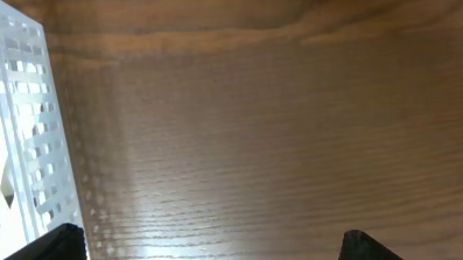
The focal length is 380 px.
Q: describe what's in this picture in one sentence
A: a brown wooden surface seen from above, with part of a white basket with holes in its side at the left edge and dark gripper tips at the bottom.
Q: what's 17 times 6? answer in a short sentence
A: 17 times 6 is 102.
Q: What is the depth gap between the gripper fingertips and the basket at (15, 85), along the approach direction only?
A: Around 13.0cm to go.
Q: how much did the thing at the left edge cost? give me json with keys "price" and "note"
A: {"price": null, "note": "can't tell the price from a photo"}
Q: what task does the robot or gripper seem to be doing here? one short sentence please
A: it's not clear, but the open gripper may be about to pick something up or put something down at the table.
